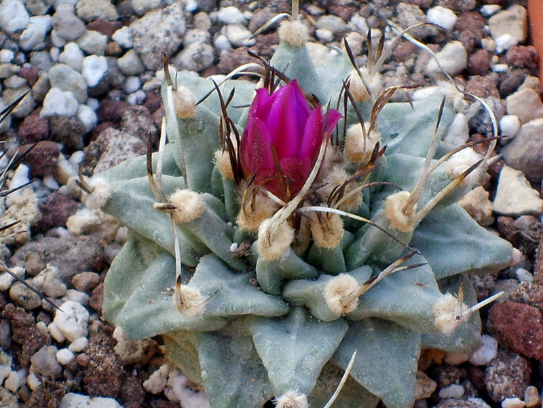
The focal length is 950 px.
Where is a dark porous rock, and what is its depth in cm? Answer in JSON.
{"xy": [64, 254], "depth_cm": 21.3}
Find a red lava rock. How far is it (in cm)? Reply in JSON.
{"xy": [102, 367], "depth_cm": 19.7}
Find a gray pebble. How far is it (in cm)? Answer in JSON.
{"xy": [195, 57], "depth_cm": 24.7}
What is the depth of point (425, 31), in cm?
25.2
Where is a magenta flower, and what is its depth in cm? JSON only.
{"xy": [284, 138], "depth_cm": 16.6}
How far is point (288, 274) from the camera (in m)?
0.175
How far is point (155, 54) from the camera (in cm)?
24.8
